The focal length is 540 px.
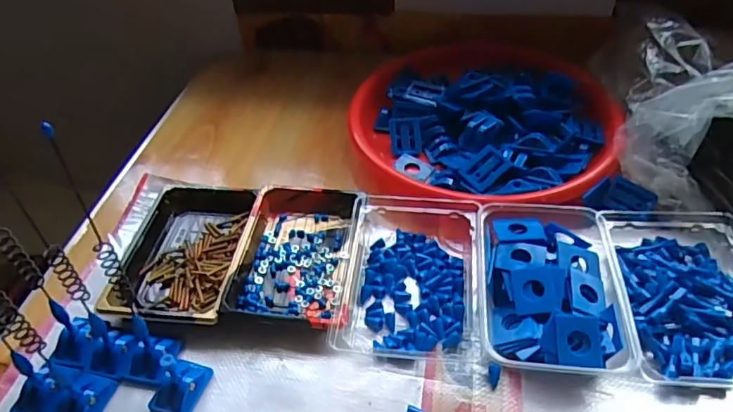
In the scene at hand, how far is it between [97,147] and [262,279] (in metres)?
0.925

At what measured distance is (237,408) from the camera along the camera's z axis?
16.37 inches

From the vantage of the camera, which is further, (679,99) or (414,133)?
(414,133)

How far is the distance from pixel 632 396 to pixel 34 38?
1.236 m

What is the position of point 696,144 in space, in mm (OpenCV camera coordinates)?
(314, -59, 519)

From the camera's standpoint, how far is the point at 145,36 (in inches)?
50.49

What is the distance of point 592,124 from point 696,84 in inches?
4.68

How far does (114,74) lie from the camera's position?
4.115ft

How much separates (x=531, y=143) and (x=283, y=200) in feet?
0.881

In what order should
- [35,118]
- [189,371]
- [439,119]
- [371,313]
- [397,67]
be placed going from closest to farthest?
1. [189,371]
2. [371,313]
3. [439,119]
4. [397,67]
5. [35,118]

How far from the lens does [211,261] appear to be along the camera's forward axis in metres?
0.518

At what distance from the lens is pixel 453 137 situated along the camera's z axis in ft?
2.045

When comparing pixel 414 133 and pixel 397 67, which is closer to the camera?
pixel 414 133

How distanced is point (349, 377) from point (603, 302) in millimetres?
213

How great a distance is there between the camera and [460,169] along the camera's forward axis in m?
0.570

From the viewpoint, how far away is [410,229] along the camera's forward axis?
0.552m

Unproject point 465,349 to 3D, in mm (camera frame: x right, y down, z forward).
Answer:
(80, 116, 440)

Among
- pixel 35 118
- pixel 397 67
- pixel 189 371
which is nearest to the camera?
pixel 189 371

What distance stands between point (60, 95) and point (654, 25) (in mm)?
1137

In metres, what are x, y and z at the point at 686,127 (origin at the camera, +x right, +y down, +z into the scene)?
(0.307, -0.075, 0.522)

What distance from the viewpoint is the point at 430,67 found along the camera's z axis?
0.706 m

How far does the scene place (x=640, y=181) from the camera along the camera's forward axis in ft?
1.845

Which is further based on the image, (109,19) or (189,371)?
(109,19)
